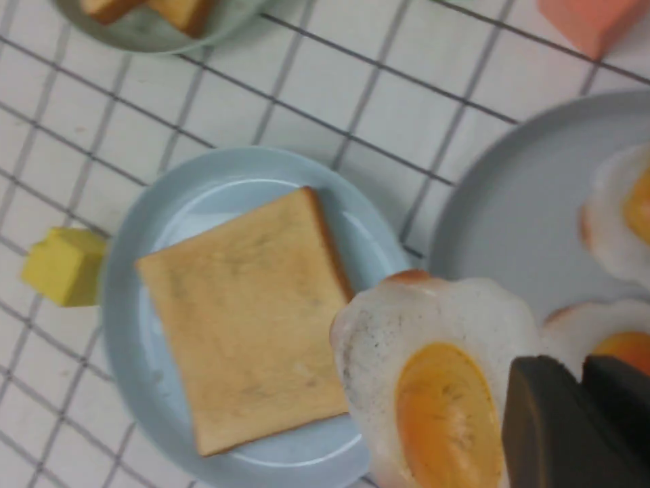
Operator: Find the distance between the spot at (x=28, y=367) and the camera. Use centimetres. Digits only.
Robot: 39.7
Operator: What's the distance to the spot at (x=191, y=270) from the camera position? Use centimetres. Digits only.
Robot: 33.4
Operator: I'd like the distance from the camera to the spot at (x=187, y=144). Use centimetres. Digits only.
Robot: 35.9
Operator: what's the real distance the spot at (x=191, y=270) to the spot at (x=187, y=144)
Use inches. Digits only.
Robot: 3.0
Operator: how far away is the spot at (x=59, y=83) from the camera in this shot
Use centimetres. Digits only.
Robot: 39.0
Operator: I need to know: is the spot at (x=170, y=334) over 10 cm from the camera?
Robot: yes
